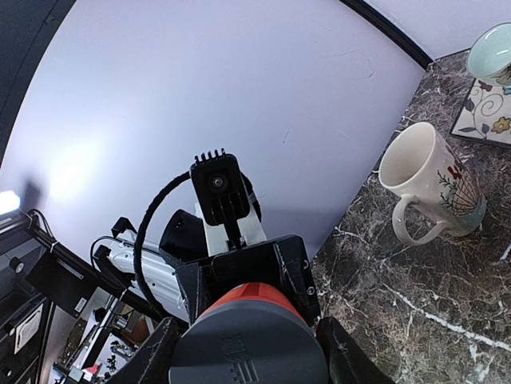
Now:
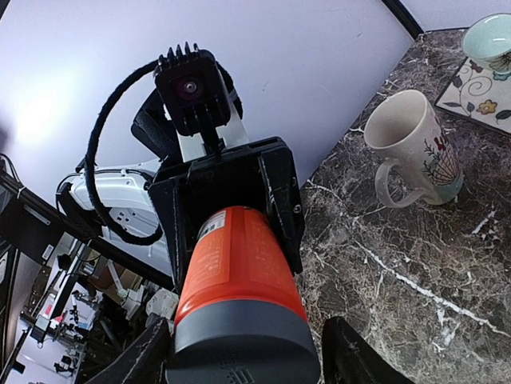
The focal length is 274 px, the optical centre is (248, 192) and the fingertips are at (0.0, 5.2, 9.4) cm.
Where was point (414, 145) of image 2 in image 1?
[428, 178]
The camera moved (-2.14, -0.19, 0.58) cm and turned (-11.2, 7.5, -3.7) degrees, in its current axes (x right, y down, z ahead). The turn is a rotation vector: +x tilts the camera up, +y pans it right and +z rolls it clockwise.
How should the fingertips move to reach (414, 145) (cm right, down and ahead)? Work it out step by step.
In image 1: (428, 178)
Lens distortion: noticeable, but triangulation still works here
Without the rotation = (428, 178) rotated by (11.2, -7.5, 3.7) degrees = (386, 136)
Shift in x = 386 - 414 = -28 px
Pixels from centre = 386 - 248 = 138 px
Depth = (focal length * move right - pixels from centre * move ahead) / shift = (274 * (-2.14) - 138 * 0.58) / (-28) = (-586.36 - 80.04) / (-28) = -666.4 / (-28) = 23.8 cm
Right of the camera ~ 16.8 cm
Down from the camera ~ -4.8 cm
Offset = (right, down, depth) - fingertips = (16.8, -4.8, 23.8) - (0.0, 5.2, 9.4) = (16.8, -10.0, 14.4) cm
Would the fingertips close on that exact spot? no
